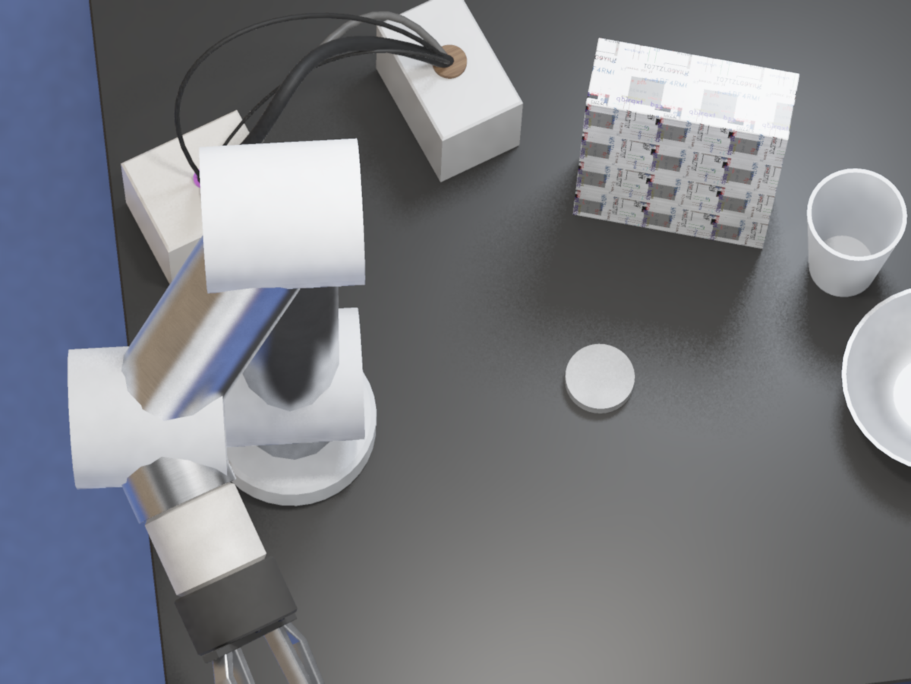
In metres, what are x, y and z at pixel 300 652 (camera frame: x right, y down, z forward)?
(-0.117, 0.233, 3.086)

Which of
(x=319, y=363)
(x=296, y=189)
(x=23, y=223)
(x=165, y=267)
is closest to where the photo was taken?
(x=296, y=189)

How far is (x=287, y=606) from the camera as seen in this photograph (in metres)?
3.02

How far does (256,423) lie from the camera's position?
3185mm

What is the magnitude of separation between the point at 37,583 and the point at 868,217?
1.11m

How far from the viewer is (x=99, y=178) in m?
4.26

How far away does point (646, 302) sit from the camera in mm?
3378

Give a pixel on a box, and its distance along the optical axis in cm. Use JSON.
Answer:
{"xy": [683, 143], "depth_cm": 323.4}

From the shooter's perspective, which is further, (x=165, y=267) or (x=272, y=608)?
(x=165, y=267)

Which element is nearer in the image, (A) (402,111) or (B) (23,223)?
(A) (402,111)

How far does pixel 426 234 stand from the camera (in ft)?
11.14

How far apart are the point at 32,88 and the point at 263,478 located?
1118 millimetres

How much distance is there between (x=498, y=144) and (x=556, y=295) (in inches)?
5.33

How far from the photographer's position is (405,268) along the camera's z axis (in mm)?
3385

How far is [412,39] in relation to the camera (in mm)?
3364

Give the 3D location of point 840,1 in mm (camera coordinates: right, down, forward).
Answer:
(327, -289, 3482)

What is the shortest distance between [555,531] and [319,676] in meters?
0.30

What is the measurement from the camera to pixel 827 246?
3283 mm
